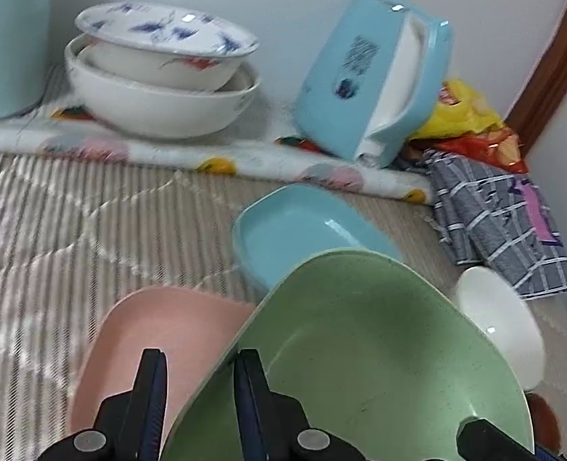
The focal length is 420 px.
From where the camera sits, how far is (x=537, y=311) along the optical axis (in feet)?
1.57

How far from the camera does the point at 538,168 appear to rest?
70.9 cm

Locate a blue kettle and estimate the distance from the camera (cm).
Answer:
[374,79], 42.4 cm

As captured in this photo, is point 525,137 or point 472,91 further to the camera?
point 525,137

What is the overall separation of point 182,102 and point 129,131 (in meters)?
0.06

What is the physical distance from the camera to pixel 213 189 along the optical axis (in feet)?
1.22

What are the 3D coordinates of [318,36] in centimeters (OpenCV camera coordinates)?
(5.8, -26.2, 52.2)

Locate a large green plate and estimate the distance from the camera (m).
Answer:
(347, 395), 0.150 m

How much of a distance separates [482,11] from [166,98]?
1.796 ft

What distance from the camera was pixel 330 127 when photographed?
47.0 centimetres

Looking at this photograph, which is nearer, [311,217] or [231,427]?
[231,427]

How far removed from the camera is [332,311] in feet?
0.52

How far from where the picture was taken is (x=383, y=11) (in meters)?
0.40

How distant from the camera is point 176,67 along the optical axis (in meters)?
0.32

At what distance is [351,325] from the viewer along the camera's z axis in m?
0.16

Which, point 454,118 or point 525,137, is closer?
point 454,118

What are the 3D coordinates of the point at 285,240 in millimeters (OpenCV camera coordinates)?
(1, 9, 351)

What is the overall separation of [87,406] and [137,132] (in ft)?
0.80

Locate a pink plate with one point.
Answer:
[159,342]

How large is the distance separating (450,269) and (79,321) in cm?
38.3
